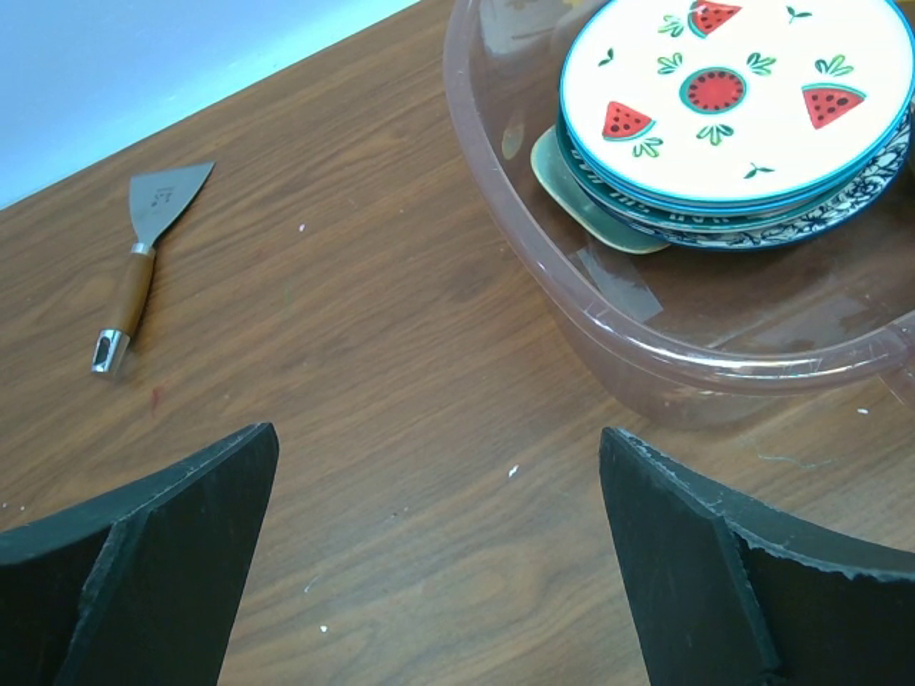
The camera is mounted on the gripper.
**Question:** In order to align with the white fruit-marked plate @ (738, 103), should the arm translate left or right?
**Answer:** right

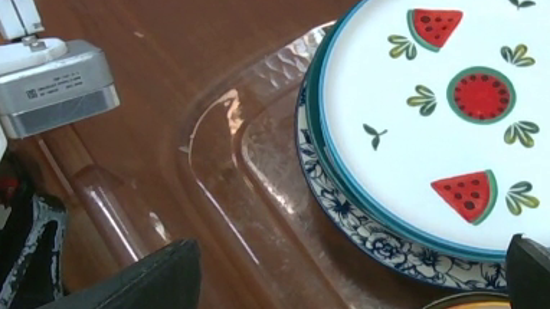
**Question:** In order to align with the white fruit-marked plate @ (497, 102), should the arm translate left or right?
**Answer:** right

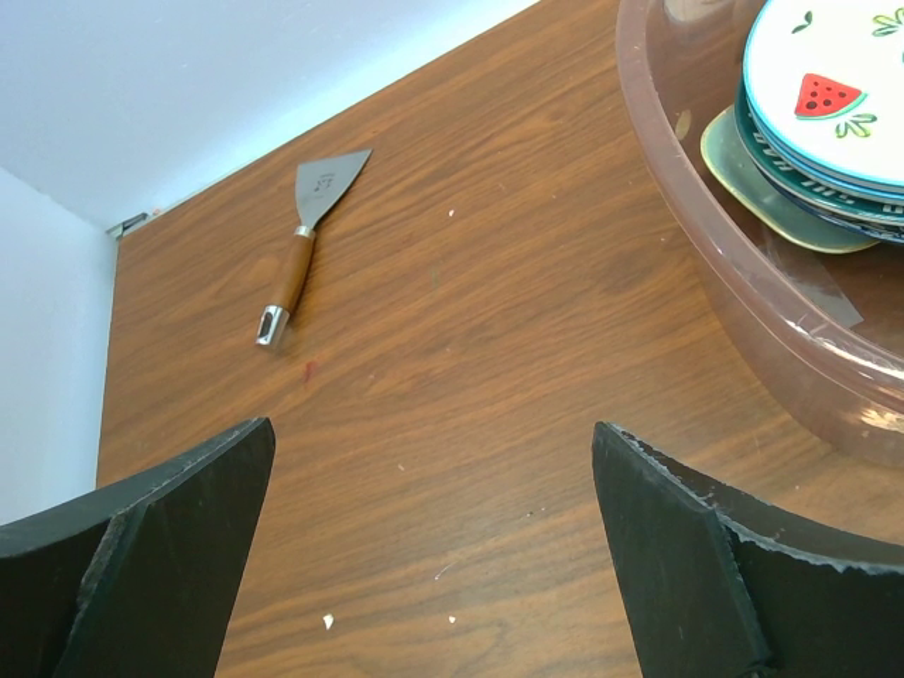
**Question:** In order to align with the wooden handle @ (290, 283), should the arm translate left or right?
**Answer:** left

